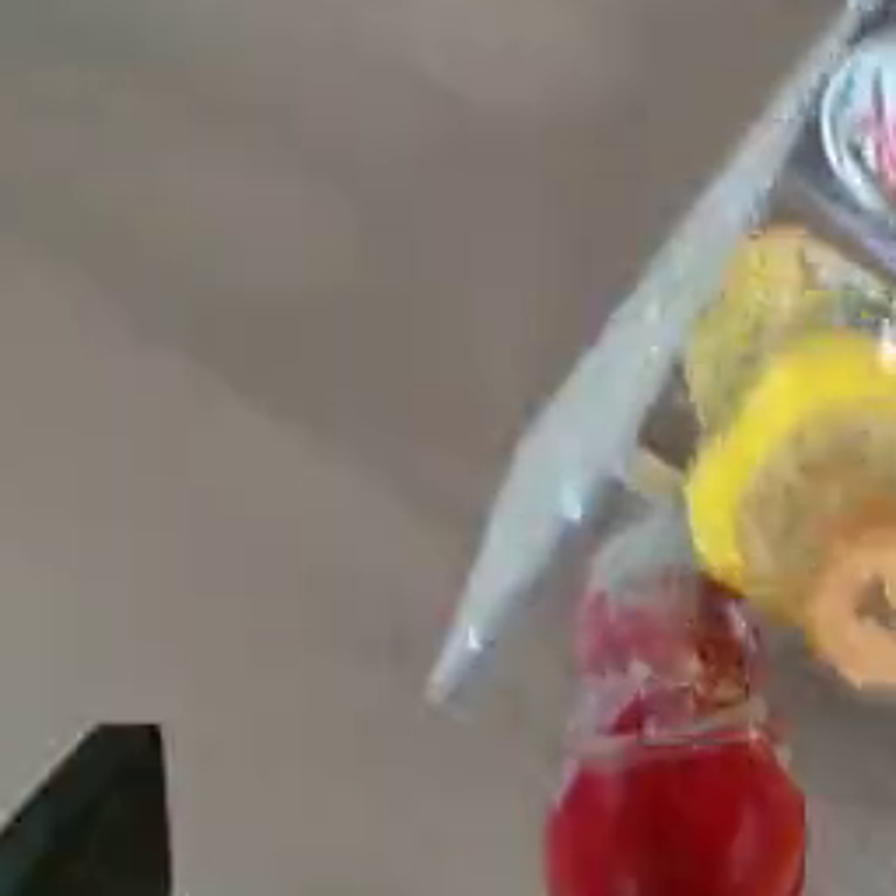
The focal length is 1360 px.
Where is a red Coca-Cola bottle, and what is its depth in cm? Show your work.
Pixel: (680, 817)
Opposite edges: (551, 822), (803, 822)
Apparent size = 803 - 551 = 252 px
Actual size ≈ 4.8 cm
Distance from the camera = focal length × actual size / apparent size = 1360 × 4.8 / 252 = 25.9 cm
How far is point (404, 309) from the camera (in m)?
0.539
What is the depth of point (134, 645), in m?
0.571
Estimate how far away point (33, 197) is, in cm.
53.5
